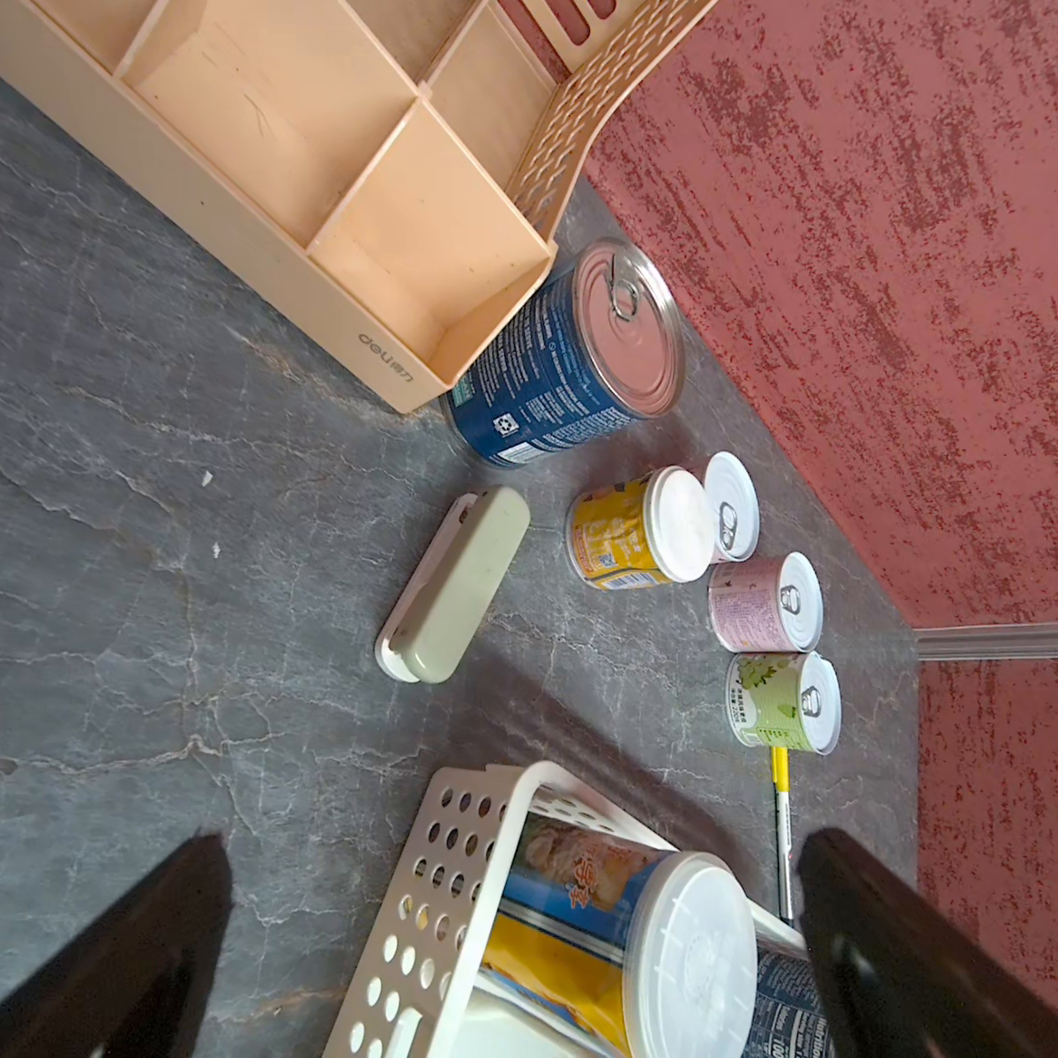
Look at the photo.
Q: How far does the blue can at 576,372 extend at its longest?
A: 5.2 inches
